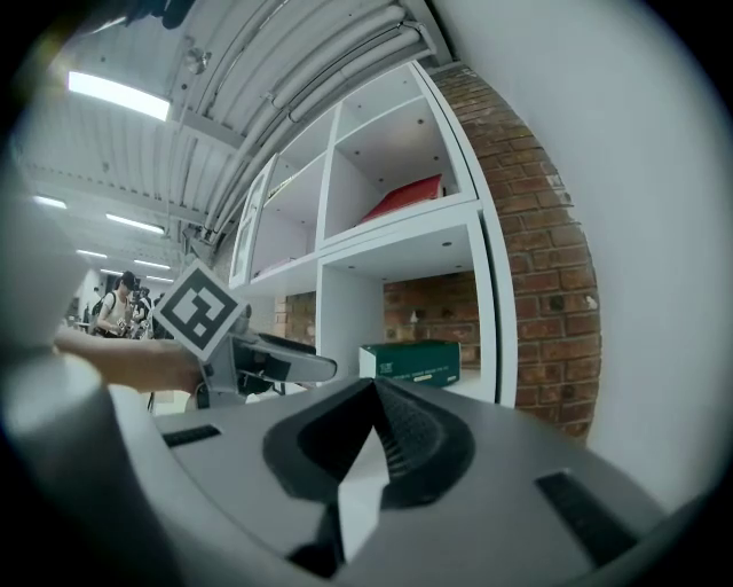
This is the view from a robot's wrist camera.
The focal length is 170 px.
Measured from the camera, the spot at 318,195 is 57 centimeters away.
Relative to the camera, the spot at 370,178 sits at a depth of 50 centimeters.
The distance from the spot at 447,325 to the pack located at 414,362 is 27 centimeters.
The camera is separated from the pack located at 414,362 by 25 centimeters.
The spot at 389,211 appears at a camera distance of 30 centimeters.
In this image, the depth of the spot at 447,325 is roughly 47 centimeters.
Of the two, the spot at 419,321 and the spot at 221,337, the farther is the spot at 419,321.
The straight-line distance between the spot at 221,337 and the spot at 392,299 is 50 centimeters.
